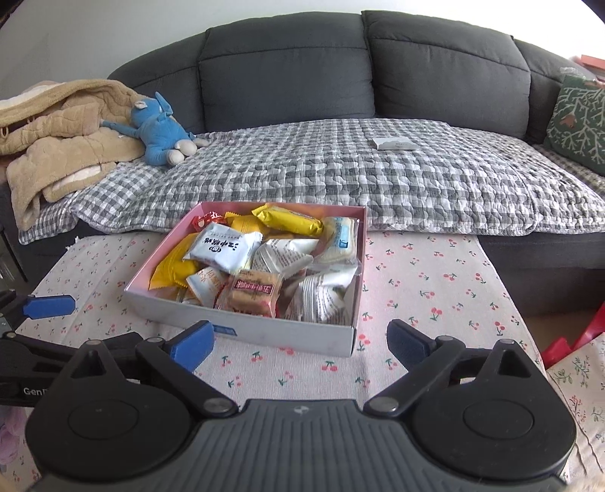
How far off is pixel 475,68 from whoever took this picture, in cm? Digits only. 61.7
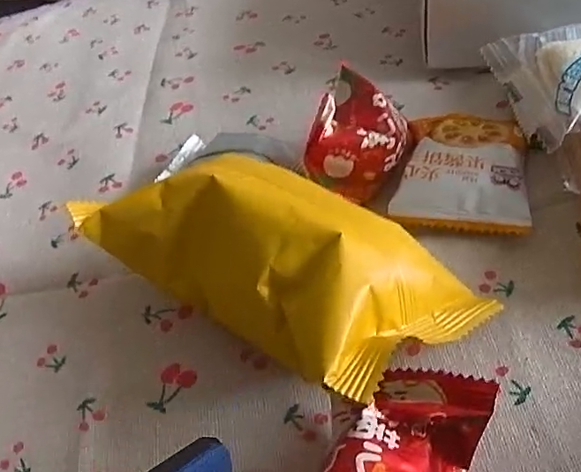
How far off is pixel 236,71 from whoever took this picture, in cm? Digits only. 34.0
